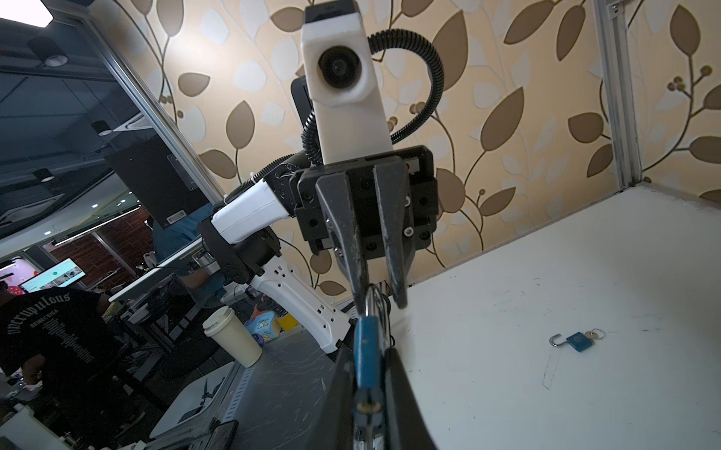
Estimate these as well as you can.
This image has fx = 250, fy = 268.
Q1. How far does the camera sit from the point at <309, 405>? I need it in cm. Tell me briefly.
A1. Maybe 57.9 cm.

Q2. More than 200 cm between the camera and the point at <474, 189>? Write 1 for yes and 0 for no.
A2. 0

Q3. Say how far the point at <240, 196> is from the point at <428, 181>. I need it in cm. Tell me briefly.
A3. Best guess: 28.1 cm.

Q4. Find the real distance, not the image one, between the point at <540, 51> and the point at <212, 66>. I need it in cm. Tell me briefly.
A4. 78.1 cm

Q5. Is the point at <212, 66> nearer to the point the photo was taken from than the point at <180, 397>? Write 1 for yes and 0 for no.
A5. 1

